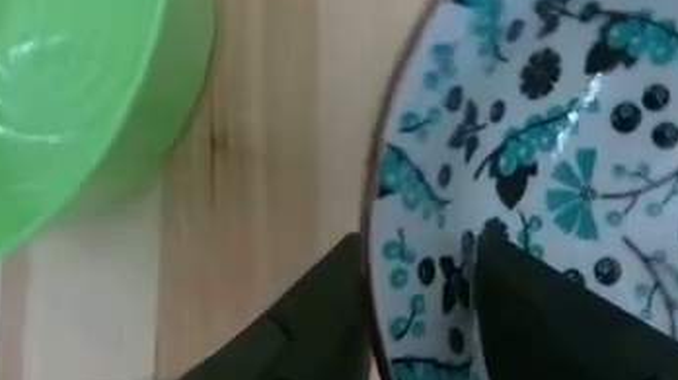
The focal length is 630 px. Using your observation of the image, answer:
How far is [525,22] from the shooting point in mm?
100

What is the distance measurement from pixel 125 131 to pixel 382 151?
0.172 ft

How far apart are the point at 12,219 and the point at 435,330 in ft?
0.367

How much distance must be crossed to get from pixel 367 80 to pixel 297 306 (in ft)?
0.257

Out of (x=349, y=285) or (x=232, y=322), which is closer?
(x=349, y=285)

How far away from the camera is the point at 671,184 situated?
118 mm

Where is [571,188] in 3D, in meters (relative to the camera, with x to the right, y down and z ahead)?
(0.044, 0.000, 0.118)

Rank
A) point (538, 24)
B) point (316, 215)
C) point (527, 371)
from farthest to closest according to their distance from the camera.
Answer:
point (316, 215) > point (538, 24) > point (527, 371)

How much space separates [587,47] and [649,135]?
0.023 meters

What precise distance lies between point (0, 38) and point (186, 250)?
7.7cm

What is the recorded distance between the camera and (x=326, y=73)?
0.147 meters

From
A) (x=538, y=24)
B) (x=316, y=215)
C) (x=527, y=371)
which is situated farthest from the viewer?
(x=316, y=215)

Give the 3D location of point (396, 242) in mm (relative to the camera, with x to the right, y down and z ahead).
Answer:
(9, 8, 94)

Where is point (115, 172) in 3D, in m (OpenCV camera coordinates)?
(-0.046, -0.004, 0.132)

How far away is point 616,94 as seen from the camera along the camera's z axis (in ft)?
0.373

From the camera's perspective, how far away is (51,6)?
164mm

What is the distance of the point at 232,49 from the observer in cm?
15.2

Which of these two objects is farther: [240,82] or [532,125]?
[240,82]

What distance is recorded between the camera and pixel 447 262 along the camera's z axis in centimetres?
10.3

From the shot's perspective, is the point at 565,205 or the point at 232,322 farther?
the point at 232,322

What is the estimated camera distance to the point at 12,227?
0.152 metres

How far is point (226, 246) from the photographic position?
0.152 m
